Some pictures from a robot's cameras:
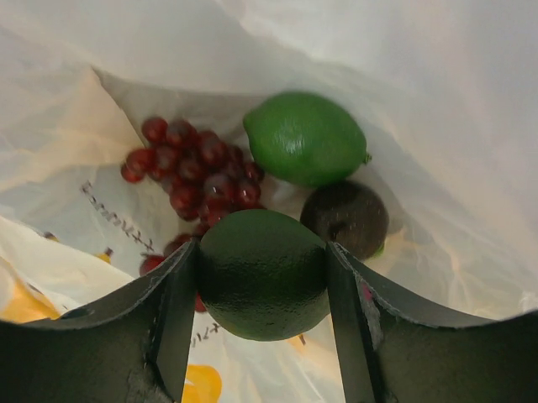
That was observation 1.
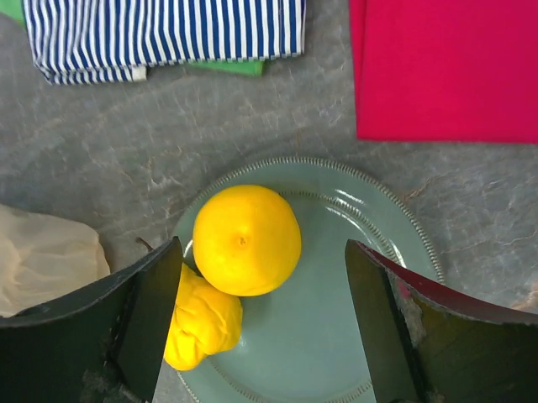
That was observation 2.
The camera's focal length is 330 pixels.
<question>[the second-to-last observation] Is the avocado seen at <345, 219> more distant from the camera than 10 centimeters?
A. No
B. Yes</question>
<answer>B</answer>
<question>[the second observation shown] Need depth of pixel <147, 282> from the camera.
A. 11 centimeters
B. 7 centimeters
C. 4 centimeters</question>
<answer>A</answer>
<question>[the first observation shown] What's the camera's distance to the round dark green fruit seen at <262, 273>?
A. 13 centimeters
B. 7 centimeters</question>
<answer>A</answer>
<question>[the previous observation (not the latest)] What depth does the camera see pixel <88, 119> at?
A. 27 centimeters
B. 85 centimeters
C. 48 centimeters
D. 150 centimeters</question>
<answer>A</answer>
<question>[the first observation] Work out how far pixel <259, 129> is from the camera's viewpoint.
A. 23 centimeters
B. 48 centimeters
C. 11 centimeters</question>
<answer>A</answer>
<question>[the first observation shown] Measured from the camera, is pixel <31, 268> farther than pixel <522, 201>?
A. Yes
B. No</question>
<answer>B</answer>
